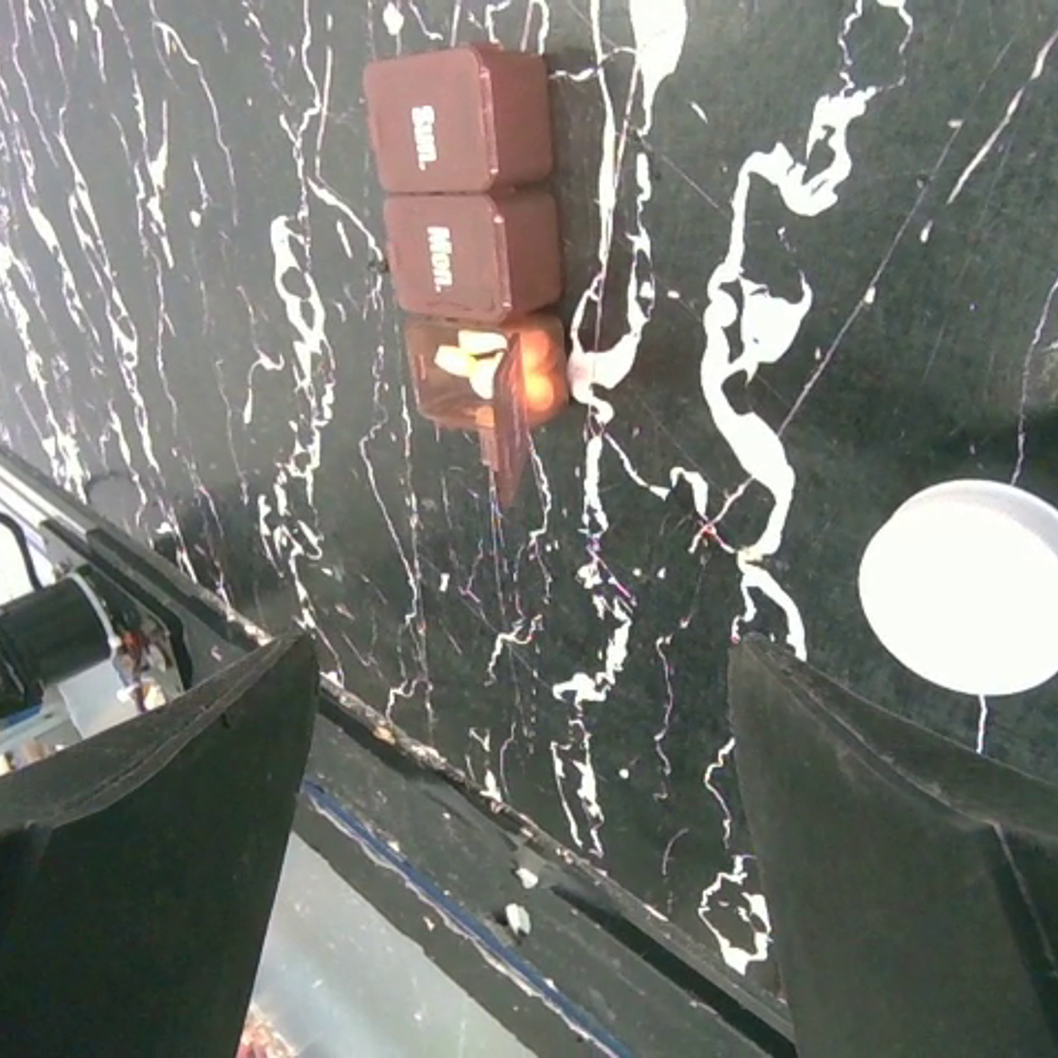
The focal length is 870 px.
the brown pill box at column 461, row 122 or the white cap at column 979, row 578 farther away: the brown pill box
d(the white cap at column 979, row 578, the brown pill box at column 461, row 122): 137mm
